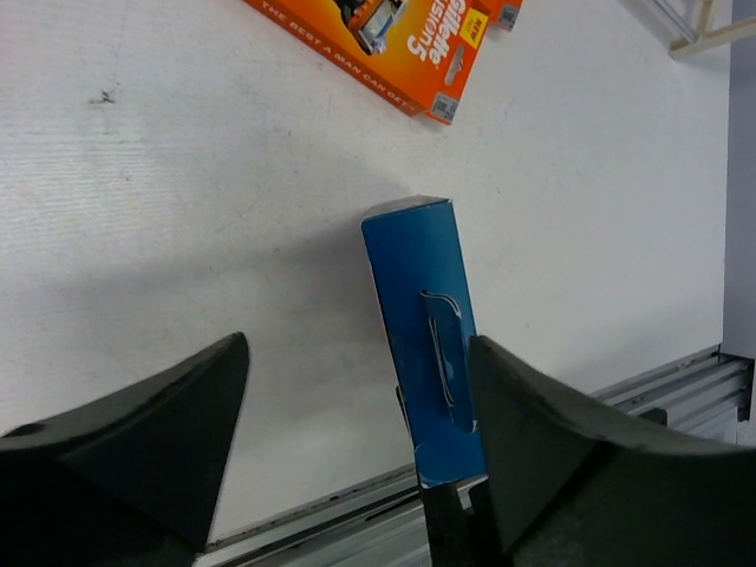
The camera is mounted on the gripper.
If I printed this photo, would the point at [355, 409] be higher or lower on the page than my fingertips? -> lower
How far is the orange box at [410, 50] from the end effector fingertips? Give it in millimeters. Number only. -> 259
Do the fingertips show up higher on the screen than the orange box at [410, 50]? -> no
